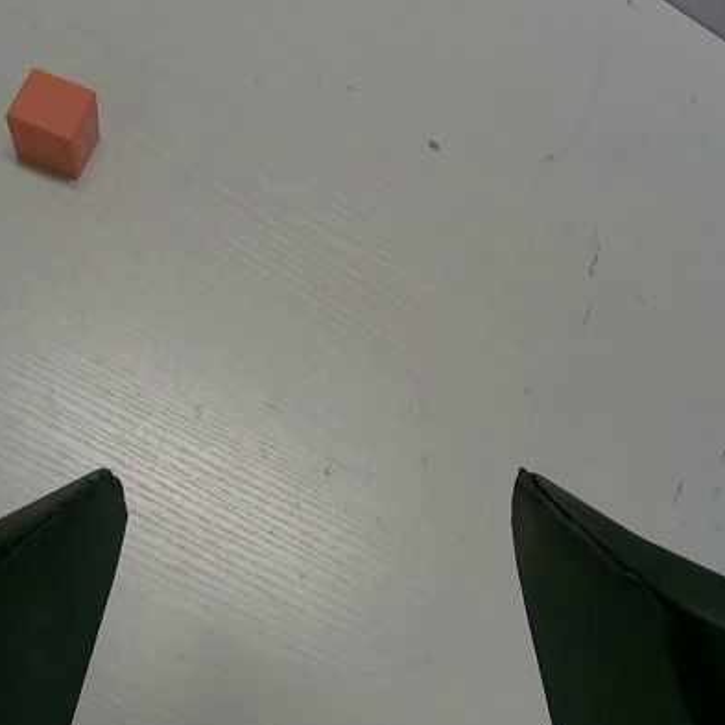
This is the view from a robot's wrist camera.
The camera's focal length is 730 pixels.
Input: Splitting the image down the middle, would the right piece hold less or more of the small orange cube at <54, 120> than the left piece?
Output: less
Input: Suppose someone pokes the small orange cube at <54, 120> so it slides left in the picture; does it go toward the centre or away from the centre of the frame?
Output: away from the centre
